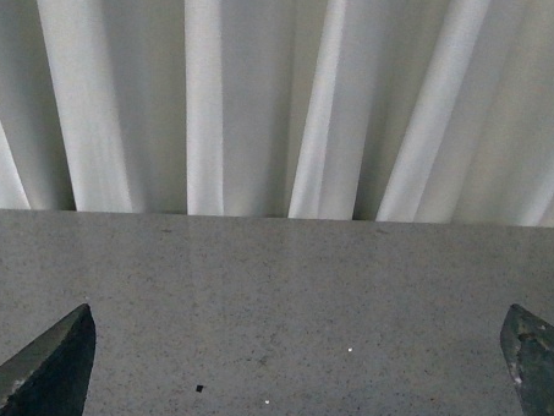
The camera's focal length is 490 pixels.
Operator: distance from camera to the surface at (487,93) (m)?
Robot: About 0.571m
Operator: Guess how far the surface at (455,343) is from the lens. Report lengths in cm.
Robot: About 48.4cm
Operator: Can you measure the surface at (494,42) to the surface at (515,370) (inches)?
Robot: About 20.5in
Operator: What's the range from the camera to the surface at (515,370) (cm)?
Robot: About 9.8cm
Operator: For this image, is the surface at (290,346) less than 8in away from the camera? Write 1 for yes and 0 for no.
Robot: 0
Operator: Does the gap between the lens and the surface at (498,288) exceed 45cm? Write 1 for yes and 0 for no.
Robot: 1
